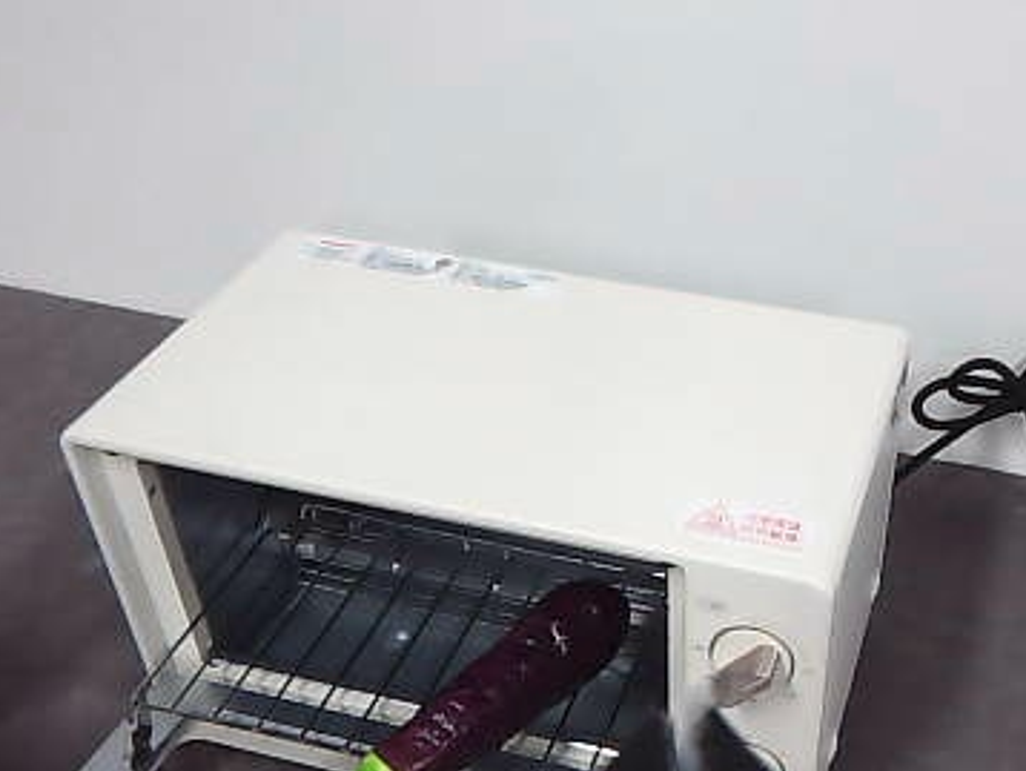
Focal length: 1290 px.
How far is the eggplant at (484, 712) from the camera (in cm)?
58.6
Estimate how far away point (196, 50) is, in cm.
89.5
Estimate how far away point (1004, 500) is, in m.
0.889
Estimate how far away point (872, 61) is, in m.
0.770
